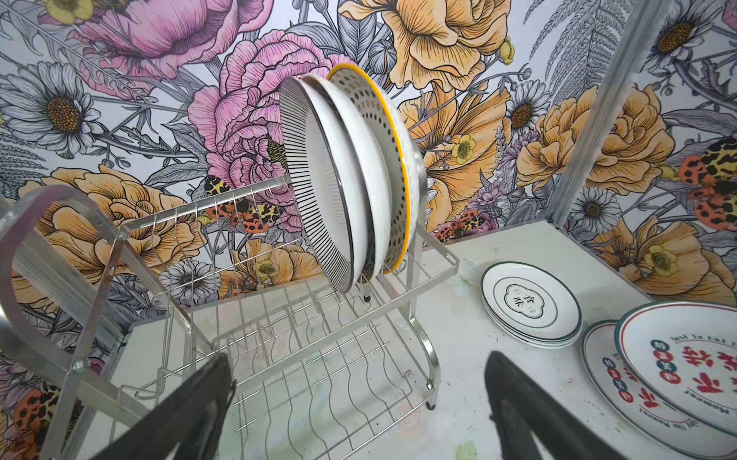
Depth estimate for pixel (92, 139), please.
415mm
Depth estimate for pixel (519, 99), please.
564mm
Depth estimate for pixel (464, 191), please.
669mm
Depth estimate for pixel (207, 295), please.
643mm
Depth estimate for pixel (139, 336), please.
578mm
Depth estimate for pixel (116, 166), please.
442mm
